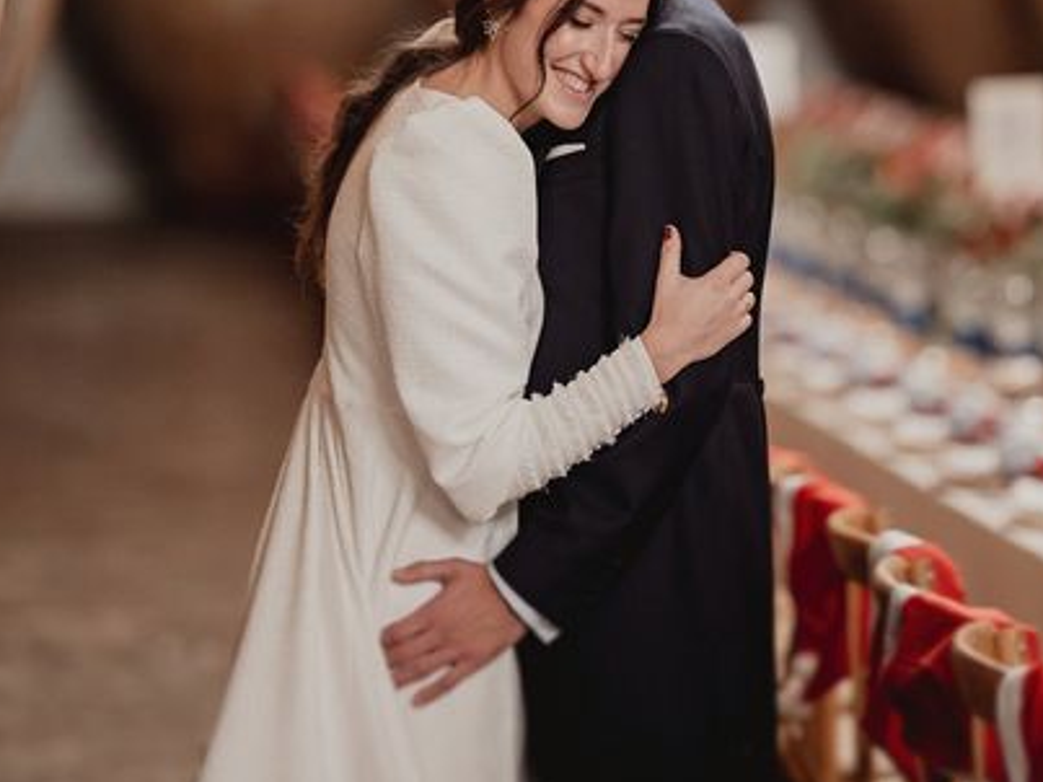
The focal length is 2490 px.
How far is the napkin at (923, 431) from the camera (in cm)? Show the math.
Endpoints: (891, 431), (949, 435)
Actual size ≈ 11.7 cm
Size in the image = √((949 - 891)² + (435 - 431)²) = 58 px
Distance = focal length · actual size / size in the image = 2490 · 11.7 / 58 = 502.3 cm
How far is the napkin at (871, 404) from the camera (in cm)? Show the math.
Endpoints: (843, 404), (907, 404)
Actual size ≈ 13.7 cm
Size in the image = 907 - 843 = 64 px
Distance = focal length · actual size / size in the image = 2490 · 13.7 / 64 = 533.0 cm
